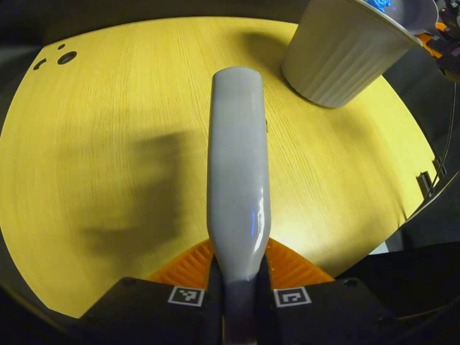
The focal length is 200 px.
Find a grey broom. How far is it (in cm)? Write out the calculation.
Position in the image: (238, 169)
Endpoints: (207, 218), (270, 218)
Size in the image = 270 − 207 = 63 px
True size ≈ 3.5 cm
Depth = focal length × true size / size in the image = 200 × 3.5 / 63 = 11.1 cm
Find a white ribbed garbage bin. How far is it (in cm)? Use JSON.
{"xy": [339, 52], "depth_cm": 25.7}
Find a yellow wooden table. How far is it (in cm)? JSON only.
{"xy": [103, 124], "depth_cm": 26.2}
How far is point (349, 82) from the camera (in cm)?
30.1
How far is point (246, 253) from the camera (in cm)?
9.6
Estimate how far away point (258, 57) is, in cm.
41.3
